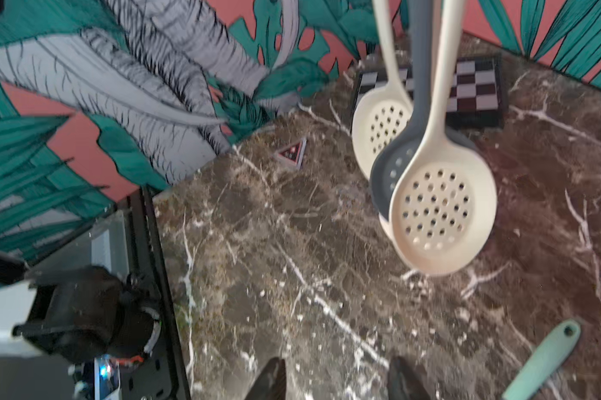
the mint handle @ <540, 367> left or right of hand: Right.
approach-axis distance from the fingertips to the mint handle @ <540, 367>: 12 cm.
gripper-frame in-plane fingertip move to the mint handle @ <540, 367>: 20 cm right, 17 cm down.
